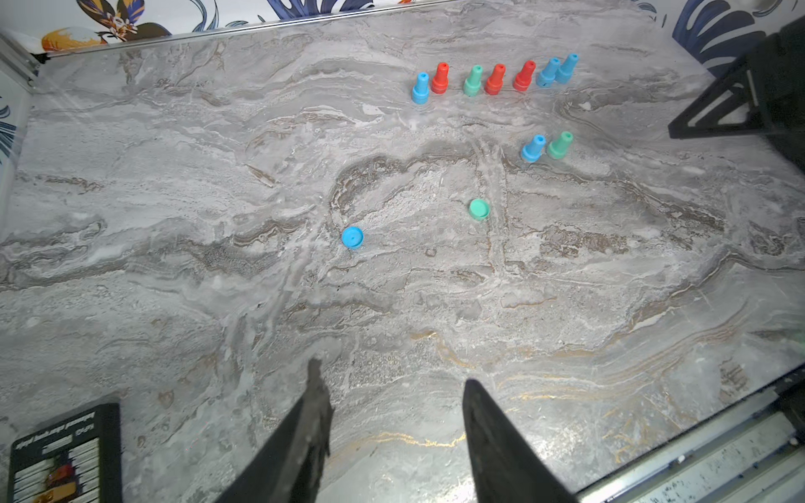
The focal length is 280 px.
gripper line to the green cap at (x=557, y=149), vertical (wrist cam):
Up 1.0 cm.
the green cap at (x=557, y=149) lateral offset:
Right 23.1 cm.
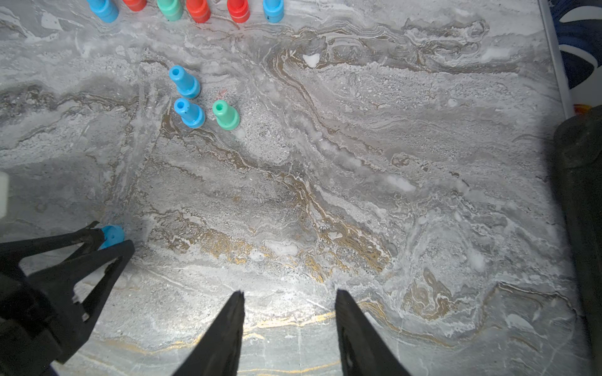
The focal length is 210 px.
gripper line to the blue cap at (x=191, y=112), vertical (wrist cam):
Up 4.8 cm.
the blue cap at (x=191, y=112) lateral offset:
Left 11.5 cm.
